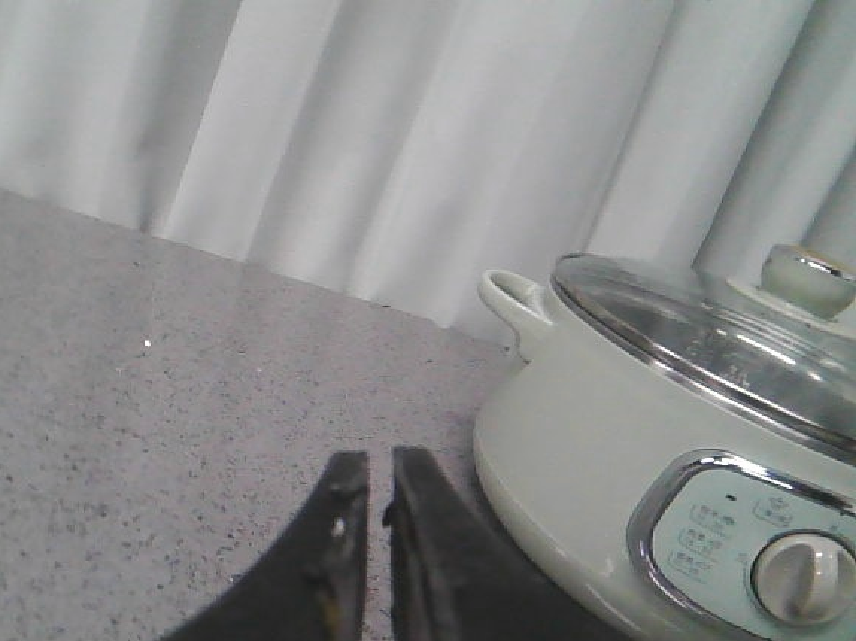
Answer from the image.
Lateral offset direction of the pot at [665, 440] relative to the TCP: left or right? right
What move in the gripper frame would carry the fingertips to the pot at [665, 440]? right: 12.6 cm, down: 8.5 cm and forward: 18.3 cm
